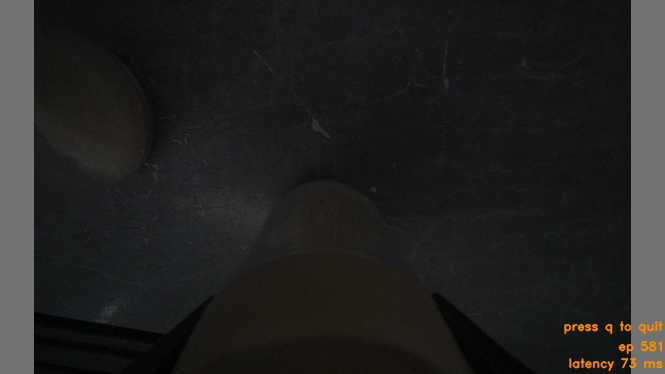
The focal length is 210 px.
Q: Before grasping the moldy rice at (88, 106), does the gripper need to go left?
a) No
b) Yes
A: b
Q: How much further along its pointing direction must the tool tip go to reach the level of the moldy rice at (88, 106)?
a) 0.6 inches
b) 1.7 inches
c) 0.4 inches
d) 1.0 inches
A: b
